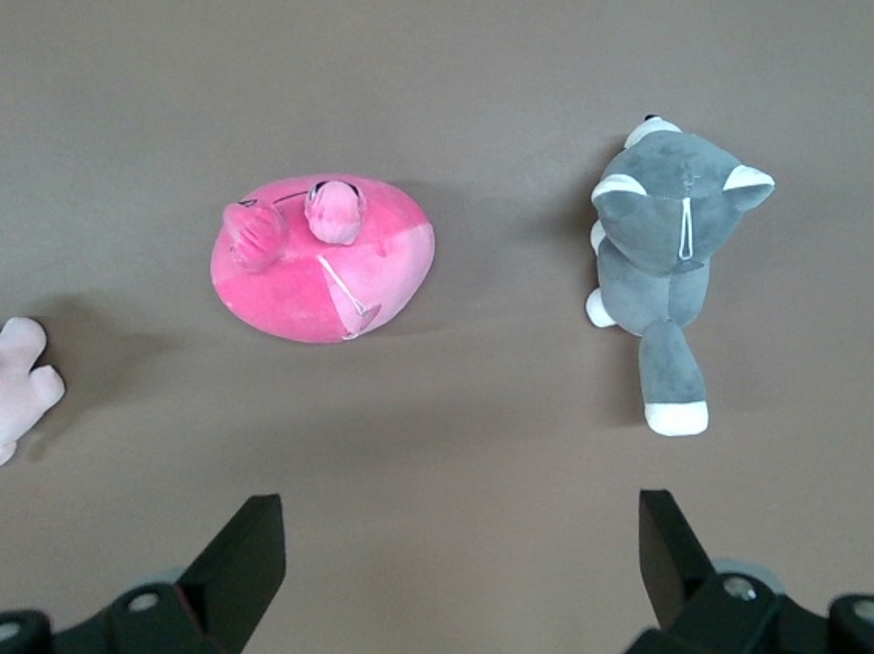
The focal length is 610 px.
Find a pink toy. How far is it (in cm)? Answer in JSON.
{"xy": [320, 256], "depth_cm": 45.3}
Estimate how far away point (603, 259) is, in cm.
55.4
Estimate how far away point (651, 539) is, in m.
0.142
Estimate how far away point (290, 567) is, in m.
0.634
